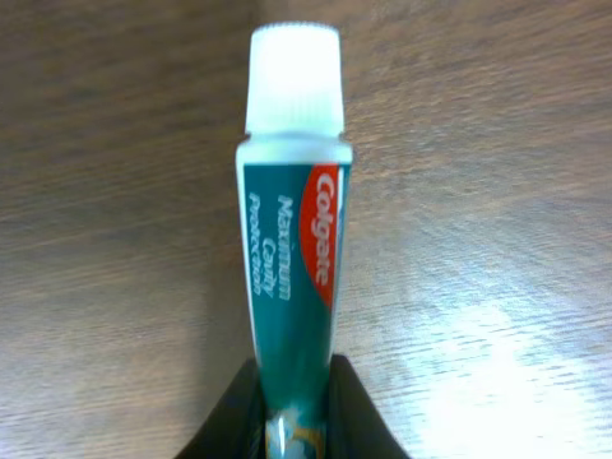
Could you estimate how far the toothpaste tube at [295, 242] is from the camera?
The camera is 6.9cm from the toothpaste tube at [295, 242].
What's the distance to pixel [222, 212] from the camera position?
11.3cm.
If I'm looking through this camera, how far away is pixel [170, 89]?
That's 10.5cm.
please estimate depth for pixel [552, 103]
The camera is 10.6cm from pixel [552, 103].
